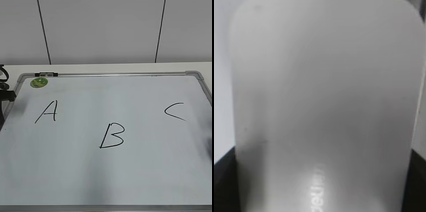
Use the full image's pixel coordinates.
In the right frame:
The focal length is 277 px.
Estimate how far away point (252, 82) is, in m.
0.09
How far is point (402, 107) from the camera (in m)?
0.09
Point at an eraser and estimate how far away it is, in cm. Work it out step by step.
Pixel: (325, 107)
Edges: (234, 118), (414, 118)
Size in pixels = 414 - 234 = 180 px
True size ≈ 5.9 cm
Distance = focal length * true size / size in pixels = 277 * 5.9 / 180 = 9.1 cm
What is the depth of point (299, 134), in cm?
9.2
